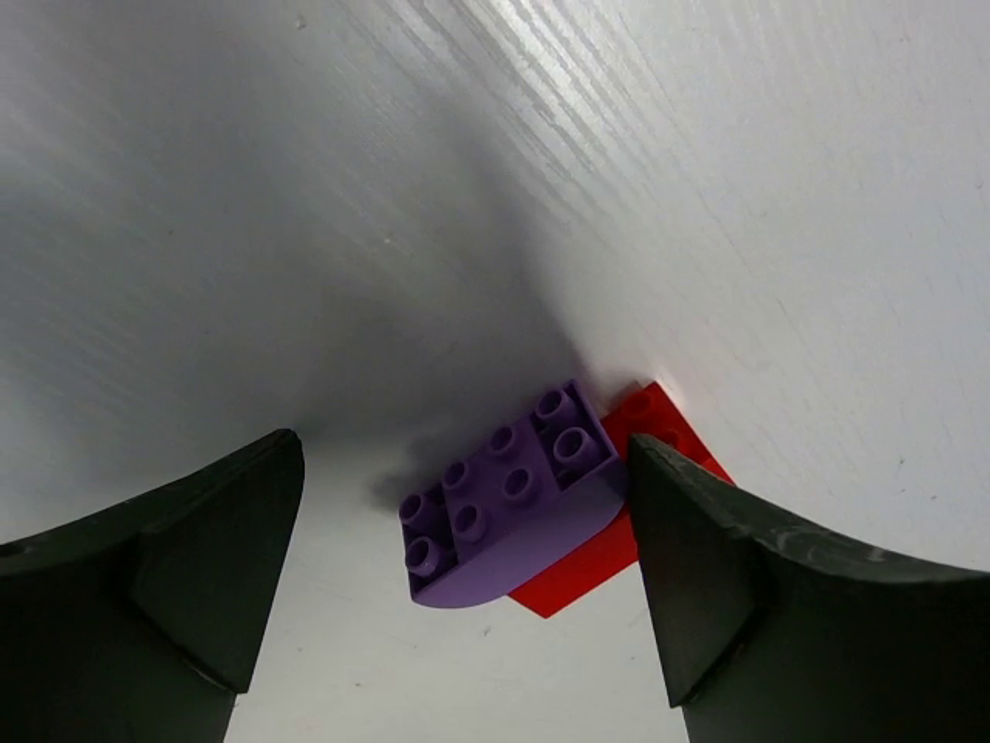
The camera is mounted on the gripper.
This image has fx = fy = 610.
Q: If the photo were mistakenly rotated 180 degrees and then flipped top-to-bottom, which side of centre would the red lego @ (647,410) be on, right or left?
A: left
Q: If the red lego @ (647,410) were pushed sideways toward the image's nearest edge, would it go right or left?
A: right
